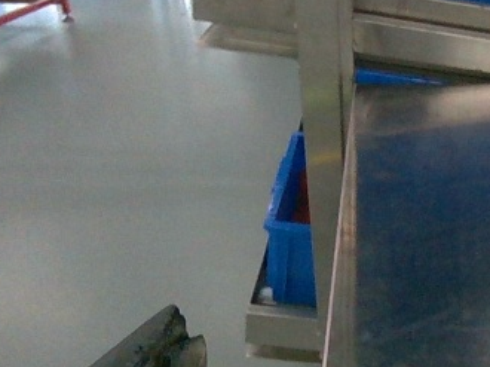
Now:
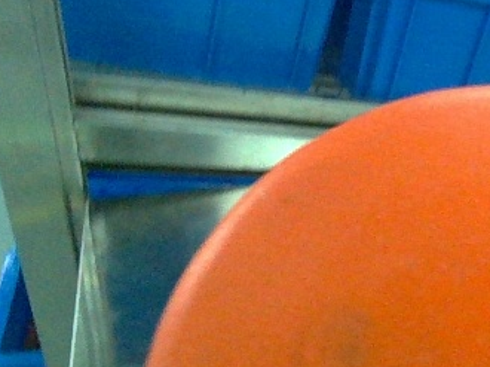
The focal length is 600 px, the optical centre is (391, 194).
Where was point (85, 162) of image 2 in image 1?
[356, 56]
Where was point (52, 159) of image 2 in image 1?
[334, 50]
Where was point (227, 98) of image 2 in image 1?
[468, 11]
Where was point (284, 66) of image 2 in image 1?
out of view
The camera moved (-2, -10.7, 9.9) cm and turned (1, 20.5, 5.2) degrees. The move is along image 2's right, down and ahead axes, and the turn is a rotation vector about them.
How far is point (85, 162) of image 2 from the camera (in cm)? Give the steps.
Same point in image 1: (356, 56)
Lens distortion: small
With the camera's turn undone = (356, 56) rotated by (-1, -20.5, -5.2) degrees = (113, 69)
Shift in y = 69 - 162 = -93 px
Pixels from centre = 69 - 194 = -125 px
Depth = (focal length * move down - pixels from centre * move ahead) / shift = (600 * (-10.7) - (-125) * 9.9) / (-93) = (-6420 - (-1237.5)) / (-93) = -5182.5 / (-93) = 55.7 cm
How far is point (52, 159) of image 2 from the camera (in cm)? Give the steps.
Same point in image 1: (334, 50)
Lens distortion: small
With the camera's turn undone = (334, 50) rotated by (-1, -20.5, -5.2) degrees = (86, 63)
Shift in y = 63 - 159 = -96 px
Pixels from centre = 63 - 194 = -131 px
Depth = (focal length * move down - pixels from centre * move ahead) / shift = (600 * (-10.7) - (-131) * 9.9) / (-96) = (-6420 - (-1296.9)) / (-96) = -5123.1 / (-96) = 53.4 cm
